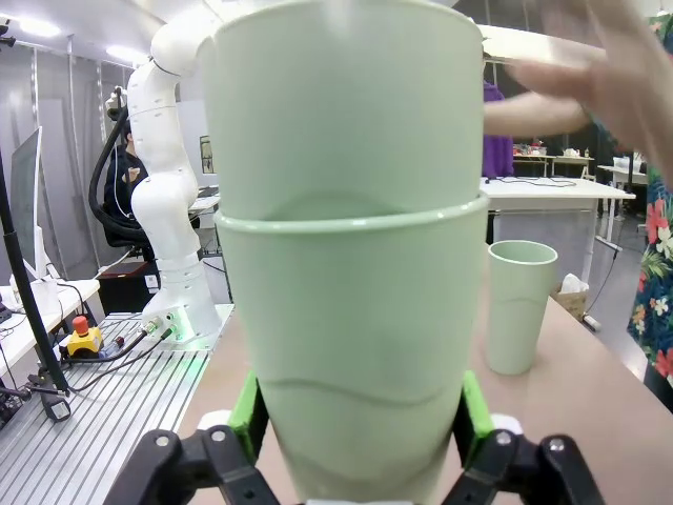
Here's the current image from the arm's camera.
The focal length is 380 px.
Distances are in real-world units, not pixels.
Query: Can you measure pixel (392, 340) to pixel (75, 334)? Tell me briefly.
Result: 38.7 in or so.
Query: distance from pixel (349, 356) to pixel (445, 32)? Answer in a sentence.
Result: My estimate is 2.8 in.
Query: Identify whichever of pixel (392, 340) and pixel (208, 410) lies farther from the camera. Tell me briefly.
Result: Pixel (208, 410).
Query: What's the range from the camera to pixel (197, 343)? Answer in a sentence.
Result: Pixel (197, 343) sits about 32.7 in away.
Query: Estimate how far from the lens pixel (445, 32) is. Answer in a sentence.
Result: I'd say 2.4 in.
